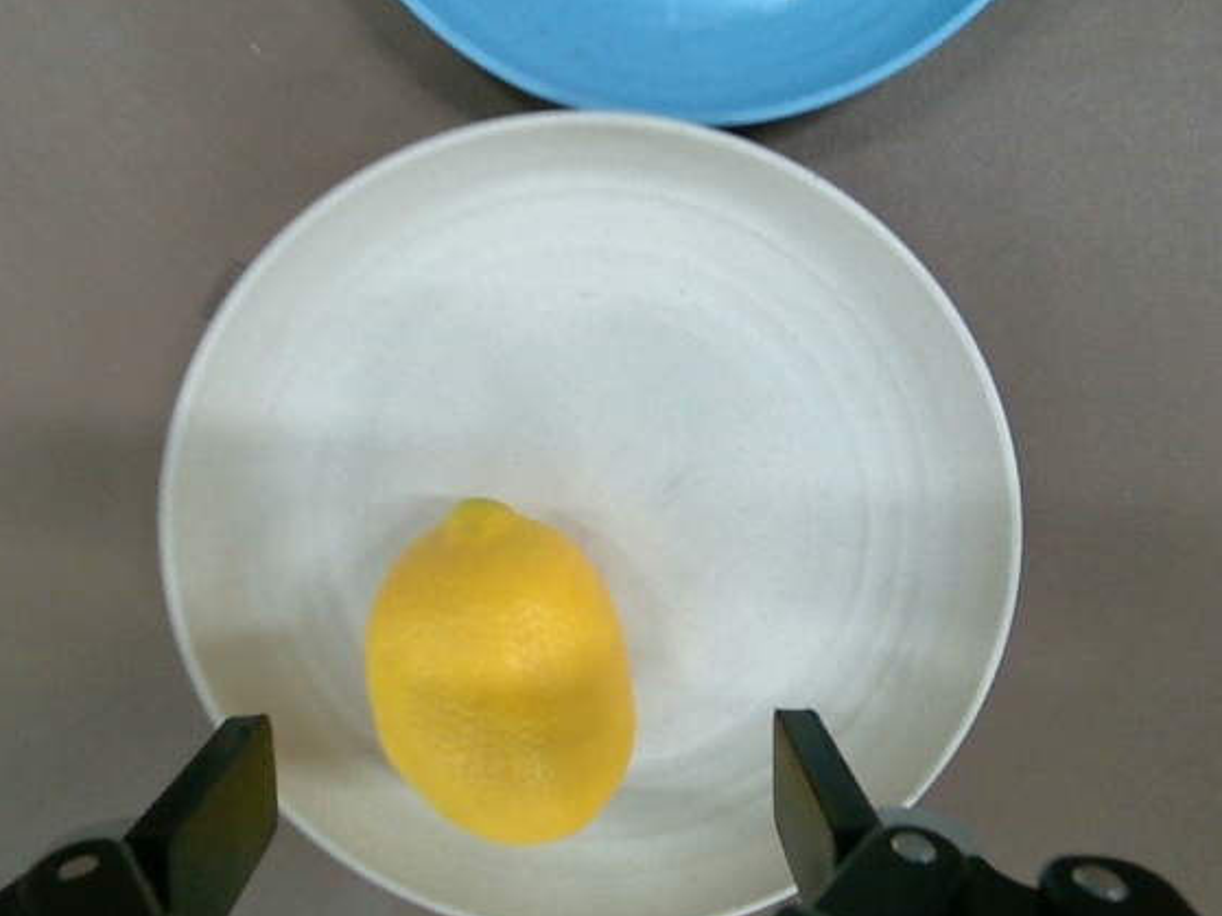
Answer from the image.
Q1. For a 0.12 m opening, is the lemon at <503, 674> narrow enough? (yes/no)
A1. Yes

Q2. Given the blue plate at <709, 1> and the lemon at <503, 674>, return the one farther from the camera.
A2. The blue plate

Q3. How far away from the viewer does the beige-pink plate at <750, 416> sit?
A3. ~0.229 m

